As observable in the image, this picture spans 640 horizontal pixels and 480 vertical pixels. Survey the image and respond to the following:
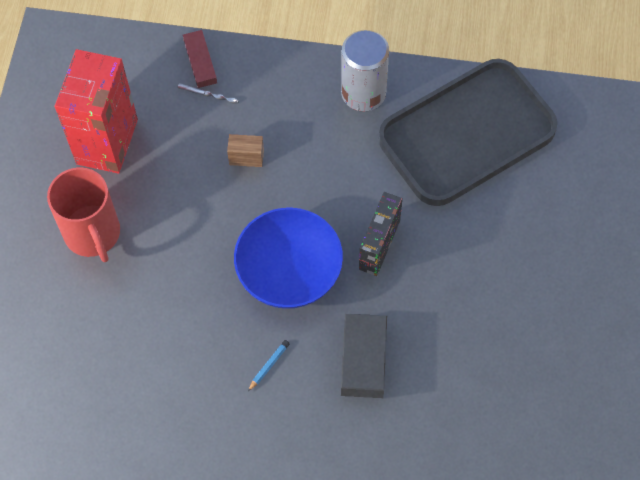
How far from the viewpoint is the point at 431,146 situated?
1921 millimetres

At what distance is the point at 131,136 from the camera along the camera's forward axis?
6.338 feet

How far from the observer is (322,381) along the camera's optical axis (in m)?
1.779

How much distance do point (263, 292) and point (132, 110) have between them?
1.089ft

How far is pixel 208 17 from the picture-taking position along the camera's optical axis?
9.832ft

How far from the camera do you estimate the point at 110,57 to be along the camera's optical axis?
1.797m

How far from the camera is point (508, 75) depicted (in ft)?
6.463

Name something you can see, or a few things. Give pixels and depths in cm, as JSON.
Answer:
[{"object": "block", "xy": [199, 59], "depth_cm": 197.1}, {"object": "box", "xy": [380, 233], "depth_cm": 178.6}]

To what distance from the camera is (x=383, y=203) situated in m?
1.804

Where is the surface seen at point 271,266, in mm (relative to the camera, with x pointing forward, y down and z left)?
(1844, 37, 67)

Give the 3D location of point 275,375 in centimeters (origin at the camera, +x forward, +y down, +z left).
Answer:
(178.3, 18.1, 6.0)

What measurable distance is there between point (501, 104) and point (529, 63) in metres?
1.027

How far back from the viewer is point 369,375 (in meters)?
1.745

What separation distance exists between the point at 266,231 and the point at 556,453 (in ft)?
1.616

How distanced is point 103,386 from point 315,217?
14.40 inches

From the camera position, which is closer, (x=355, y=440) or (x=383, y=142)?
(x=355, y=440)

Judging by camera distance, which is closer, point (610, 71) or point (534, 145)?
point (534, 145)

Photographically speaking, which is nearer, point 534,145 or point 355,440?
point 355,440
